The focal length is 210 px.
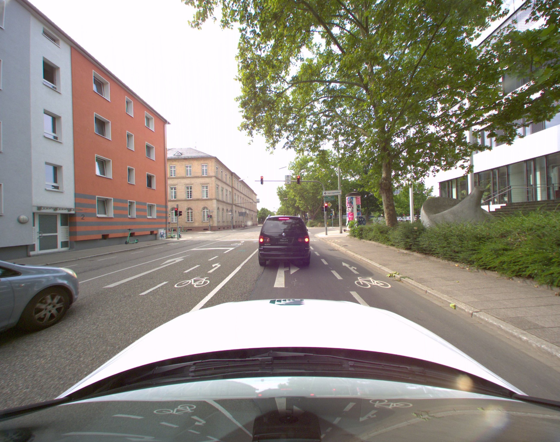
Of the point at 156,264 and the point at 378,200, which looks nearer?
the point at 156,264

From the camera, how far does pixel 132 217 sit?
1732 cm

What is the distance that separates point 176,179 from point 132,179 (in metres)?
23.1

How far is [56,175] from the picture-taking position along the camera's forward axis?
11.9 m

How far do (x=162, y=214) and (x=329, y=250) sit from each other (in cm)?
1794

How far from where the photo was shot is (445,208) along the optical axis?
28.9 feet

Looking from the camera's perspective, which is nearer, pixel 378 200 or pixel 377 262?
pixel 377 262

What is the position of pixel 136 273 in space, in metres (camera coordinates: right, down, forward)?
(-4.52, 1.63, 6.43)

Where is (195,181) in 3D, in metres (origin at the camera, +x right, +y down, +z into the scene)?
(-16.40, -7.02, 38.85)

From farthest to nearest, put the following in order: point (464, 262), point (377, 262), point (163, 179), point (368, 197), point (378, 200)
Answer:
point (368, 197) > point (163, 179) > point (378, 200) > point (377, 262) > point (464, 262)

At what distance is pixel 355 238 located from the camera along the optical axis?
14563 millimetres

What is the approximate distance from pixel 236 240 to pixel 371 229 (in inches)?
407

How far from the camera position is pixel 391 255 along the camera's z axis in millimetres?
7932

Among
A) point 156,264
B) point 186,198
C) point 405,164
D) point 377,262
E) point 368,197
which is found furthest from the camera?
point 368,197

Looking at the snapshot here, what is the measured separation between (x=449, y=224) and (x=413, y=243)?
160cm

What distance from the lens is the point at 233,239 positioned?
18.2 meters

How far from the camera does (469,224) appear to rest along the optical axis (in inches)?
255

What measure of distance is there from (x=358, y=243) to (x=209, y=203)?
1285 inches

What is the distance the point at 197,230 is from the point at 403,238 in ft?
120

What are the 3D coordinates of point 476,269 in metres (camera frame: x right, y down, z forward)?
(4.94, 1.25, 5.37)

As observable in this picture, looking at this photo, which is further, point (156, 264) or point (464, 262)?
point (156, 264)

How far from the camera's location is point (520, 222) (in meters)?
4.82

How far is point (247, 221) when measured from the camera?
67824 millimetres
